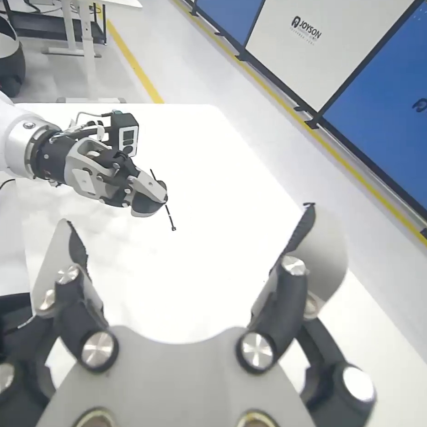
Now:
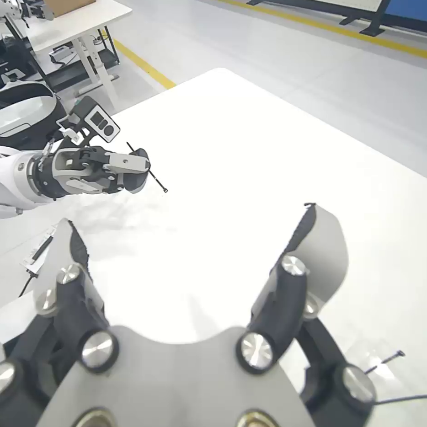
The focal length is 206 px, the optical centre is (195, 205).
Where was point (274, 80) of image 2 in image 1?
[241, 128]
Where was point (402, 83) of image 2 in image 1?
[322, 171]
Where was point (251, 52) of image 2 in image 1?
[230, 97]
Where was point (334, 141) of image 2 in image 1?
[288, 207]
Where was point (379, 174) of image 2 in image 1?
hidden
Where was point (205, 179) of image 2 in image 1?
[183, 206]
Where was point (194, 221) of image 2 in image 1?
[164, 244]
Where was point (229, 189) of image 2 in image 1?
[202, 222]
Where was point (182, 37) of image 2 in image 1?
[175, 54]
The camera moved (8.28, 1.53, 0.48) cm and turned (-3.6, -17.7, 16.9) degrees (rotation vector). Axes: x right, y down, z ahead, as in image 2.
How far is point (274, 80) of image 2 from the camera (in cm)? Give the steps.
Match in image 1: (241, 128)
Lens distortion: small
Corrected for the turn = (241, 128) rotated by (3.6, 17.7, -16.9) degrees = (285, 82)
Disparity in x = 285 - 274 = 11 px
Pixels from centre = 285 - 195 = 90 px
Depth = (focal length · move right - pixels from centre · move ahead) / disparity = (206 · 8.28 - 90 · 0.48) / 11 = (1705.68 - 43.2) / 11 = 1662.48 / 11 = 151.1 cm
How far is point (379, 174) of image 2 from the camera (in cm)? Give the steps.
Match in image 1: hidden, so can't triangulate
Depth by eye ≈ 36.8 cm
